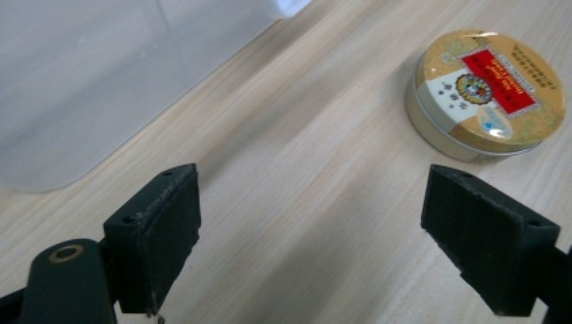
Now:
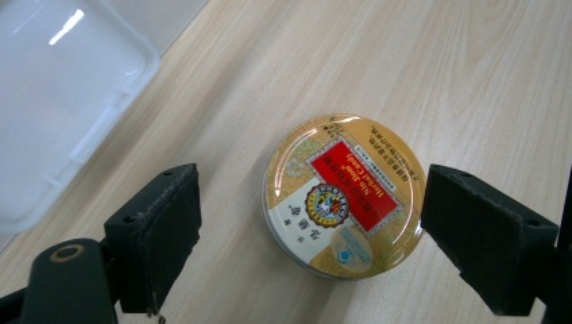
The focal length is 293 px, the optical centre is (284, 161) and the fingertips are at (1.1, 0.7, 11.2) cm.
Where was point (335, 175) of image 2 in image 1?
[482, 70]
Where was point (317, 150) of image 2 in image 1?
[467, 51]
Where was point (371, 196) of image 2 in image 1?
[512, 91]
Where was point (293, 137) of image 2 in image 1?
[447, 38]
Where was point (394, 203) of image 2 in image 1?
[532, 100]
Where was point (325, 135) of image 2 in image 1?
[474, 43]
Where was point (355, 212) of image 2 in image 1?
[498, 99]
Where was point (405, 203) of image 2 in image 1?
[542, 102]
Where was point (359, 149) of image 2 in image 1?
[503, 57]
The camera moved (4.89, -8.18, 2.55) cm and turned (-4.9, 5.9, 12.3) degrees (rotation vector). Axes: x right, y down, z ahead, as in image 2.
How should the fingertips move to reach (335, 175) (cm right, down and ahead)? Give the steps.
In image 1: (482, 70)
Lens distortion: small
Corrected for the turn = (482, 70) rotated by (4.9, -5.9, -12.3) degrees = (422, 12)
Disparity in y = 12 - 175 = -163 px
Pixels from centre = 12 - 161 = -149 px
Depth = (focal length * move down - pixels from centre * move ahead) / disparity = (293 * (-8.18) - (-149) * 2.55) / (-163) = (-2396.74 - (-379.95)) / (-163) = -2016.79 / (-163) = 12.4 cm
Right of the camera = (x - centre x) * depth / focal length = (335 - 284) * 12.4 / 293 = 2.2 cm
Down from the camera = (y - centre y) * depth / focal length = (175 - 161) * 12.4 / 293 = 0.6 cm
Offset = (right, down, depth) - fingertips = (2.2, 0.6, 12.4) - (1.1, 0.7, 11.2) = (1.1, -0.1, 1.2) cm
Would closing now pinch that exact spot? maybe
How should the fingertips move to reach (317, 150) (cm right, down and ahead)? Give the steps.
In image 1: (467, 51)
Lens distortion: small
Corrected for the turn = (467, 51) rotated by (4.9, -5.9, -12.3) degrees = (405, -5)
Disparity in y = -5 - 150 = -155 px
Pixels from centre = -5 - 161 = -166 px
Depth = (focal length * move down - pixels from centre * move ahead) / disparity = (293 * (-8.18) - (-166) * 2.55) / (-155) = (-2396.74 - (-423.3)) / (-155) = -1973.44 / (-155) = 12.7 cm
Right of the camera = (x - centre x) * depth / focal length = (317 - 284) * 12.7 / 293 = 1.4 cm
Down from the camera = (y - centre y) * depth / focal length = (150 - 161) * 12.7 / 293 = -0.5 cm
Offset = (right, down, depth) - fingertips = (1.4, -0.5, 12.7) - (1.1, 0.7, 11.2) = (0.3, -1.2, 1.5) cm
Would closing now pinch that exact spot? no
